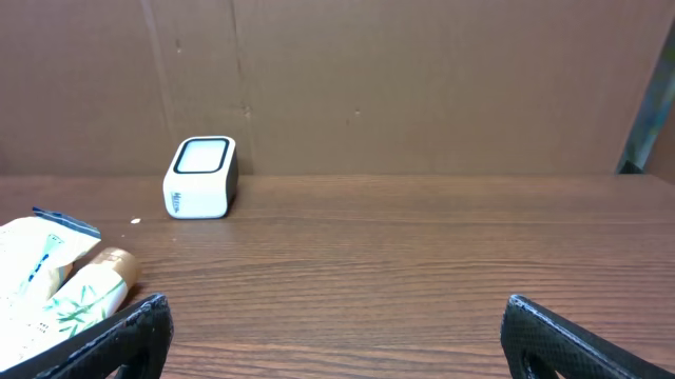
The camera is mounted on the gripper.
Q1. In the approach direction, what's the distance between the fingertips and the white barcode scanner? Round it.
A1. 38 centimetres

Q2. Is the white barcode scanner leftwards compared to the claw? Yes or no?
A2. Yes

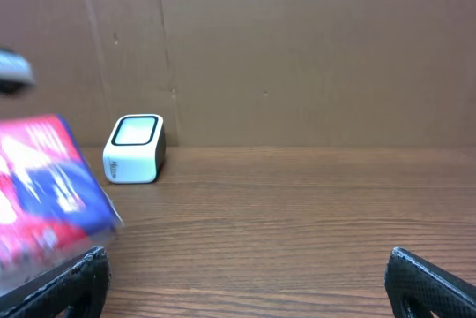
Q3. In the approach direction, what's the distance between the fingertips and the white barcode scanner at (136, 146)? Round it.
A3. 38 centimetres

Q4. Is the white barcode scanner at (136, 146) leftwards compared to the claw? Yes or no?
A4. Yes

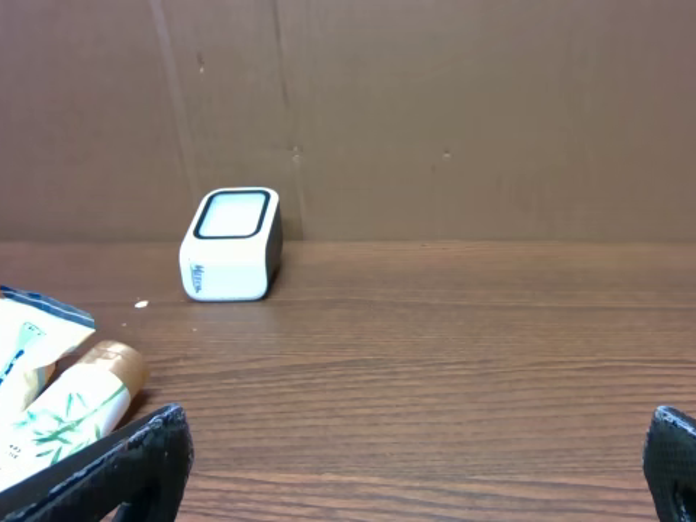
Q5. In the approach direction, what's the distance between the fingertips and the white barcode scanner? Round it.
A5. 39 centimetres

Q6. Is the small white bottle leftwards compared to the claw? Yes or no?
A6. Yes

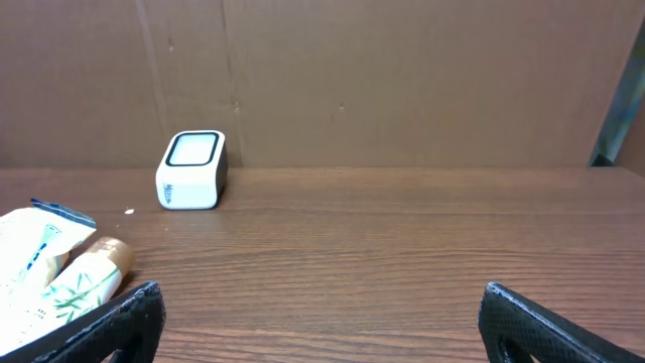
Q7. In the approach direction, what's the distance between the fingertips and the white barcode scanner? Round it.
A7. 38 centimetres

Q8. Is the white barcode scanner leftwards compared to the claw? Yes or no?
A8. Yes

